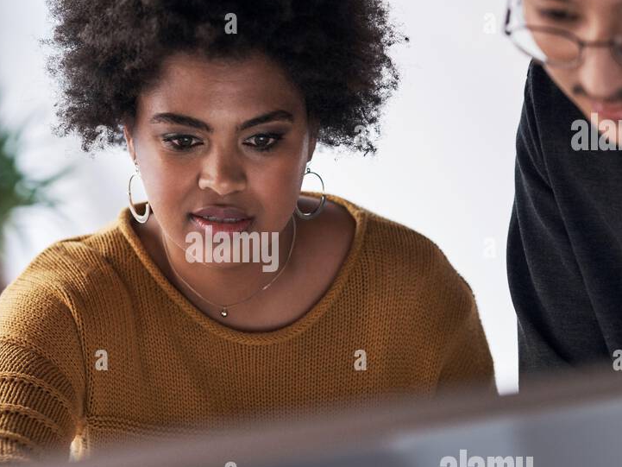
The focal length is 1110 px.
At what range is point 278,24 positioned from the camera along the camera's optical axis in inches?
31.4

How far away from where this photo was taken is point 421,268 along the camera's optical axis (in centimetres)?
92

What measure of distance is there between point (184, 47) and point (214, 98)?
4cm

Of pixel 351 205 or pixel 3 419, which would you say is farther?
pixel 351 205

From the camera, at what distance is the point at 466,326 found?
0.90 metres

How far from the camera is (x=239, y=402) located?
0.88 meters

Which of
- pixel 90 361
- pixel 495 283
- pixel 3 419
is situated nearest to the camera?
pixel 3 419

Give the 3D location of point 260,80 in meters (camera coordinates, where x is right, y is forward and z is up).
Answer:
(-0.04, 0.81, 0.11)

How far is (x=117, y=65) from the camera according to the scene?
2.75ft

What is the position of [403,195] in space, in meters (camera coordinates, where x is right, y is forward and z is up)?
(0.12, 1.42, 0.05)

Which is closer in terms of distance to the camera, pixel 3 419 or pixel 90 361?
pixel 3 419

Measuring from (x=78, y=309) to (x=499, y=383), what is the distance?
0.36 m

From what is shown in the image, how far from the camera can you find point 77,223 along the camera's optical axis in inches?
112

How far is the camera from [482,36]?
1.25m

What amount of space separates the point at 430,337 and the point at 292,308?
11 cm

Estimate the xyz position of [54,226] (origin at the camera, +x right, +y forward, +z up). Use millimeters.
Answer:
(-674, 2886, 19)

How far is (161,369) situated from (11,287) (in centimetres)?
14

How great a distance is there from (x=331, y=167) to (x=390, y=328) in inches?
22.8

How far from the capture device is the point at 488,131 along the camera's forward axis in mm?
1267

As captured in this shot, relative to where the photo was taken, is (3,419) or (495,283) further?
(495,283)

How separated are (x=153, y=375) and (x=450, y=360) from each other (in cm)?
24

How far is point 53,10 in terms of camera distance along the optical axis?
872mm

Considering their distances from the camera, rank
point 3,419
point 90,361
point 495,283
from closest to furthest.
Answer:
1. point 3,419
2. point 90,361
3. point 495,283
